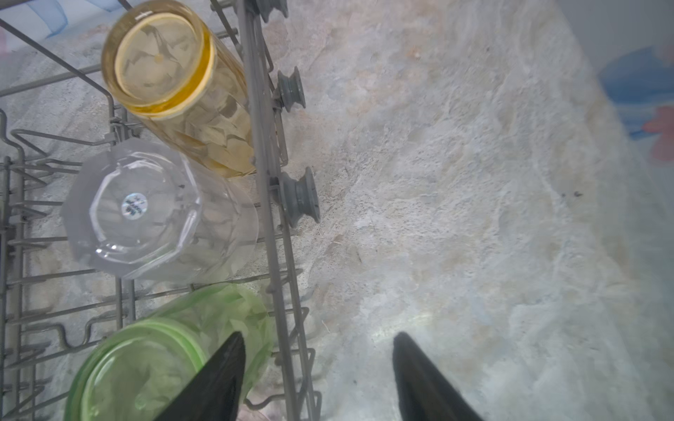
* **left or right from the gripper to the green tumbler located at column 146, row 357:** left
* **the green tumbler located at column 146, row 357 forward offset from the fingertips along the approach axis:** 0.7 cm
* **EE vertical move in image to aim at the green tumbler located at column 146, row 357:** down
